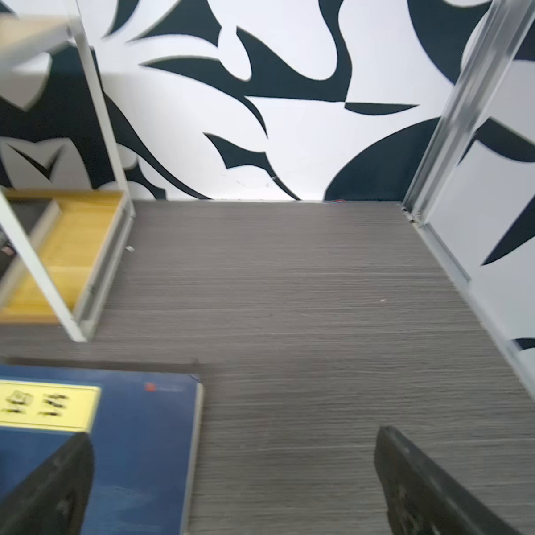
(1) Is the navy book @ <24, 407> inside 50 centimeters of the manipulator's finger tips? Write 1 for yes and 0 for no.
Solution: 1
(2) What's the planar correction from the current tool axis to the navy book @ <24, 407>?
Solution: left 15.9 centimeters, then down 10.3 centimeters
